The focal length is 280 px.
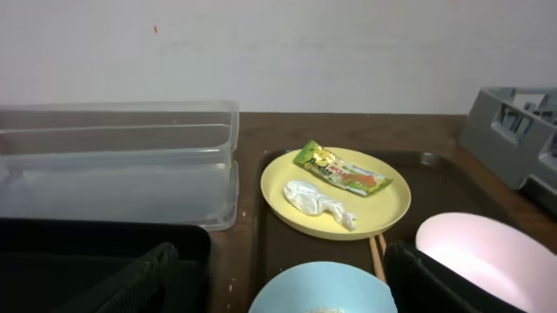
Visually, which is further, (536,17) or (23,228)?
(536,17)

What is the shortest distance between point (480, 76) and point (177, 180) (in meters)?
0.631

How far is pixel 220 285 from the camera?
0.867ft

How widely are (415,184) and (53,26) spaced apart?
0.666 metres

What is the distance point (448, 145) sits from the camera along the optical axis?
506 millimetres

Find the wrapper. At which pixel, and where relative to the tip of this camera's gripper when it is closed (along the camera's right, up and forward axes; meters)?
(342, 170), offset (0.088, 0.014, 0.307)

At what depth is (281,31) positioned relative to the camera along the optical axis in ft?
1.723

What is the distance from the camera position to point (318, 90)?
0.588 metres

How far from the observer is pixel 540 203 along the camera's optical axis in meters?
0.366

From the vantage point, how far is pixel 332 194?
0.373 metres

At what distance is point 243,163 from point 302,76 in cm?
24.0

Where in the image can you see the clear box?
[113, 149]

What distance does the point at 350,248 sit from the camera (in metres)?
0.304

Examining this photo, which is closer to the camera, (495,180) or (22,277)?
(22,277)

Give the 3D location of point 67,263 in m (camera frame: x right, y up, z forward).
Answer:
(-0.211, -0.105, 0.276)

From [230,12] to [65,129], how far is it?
0.333m

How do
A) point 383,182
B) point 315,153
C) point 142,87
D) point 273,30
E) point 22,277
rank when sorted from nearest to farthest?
point 22,277, point 383,182, point 315,153, point 273,30, point 142,87

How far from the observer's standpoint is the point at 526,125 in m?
0.385

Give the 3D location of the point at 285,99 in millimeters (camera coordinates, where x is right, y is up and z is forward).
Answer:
(9, 121, 594)

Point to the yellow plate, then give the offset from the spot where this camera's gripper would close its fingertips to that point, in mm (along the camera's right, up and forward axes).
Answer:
(382, 207), offset (127, -29, 256)
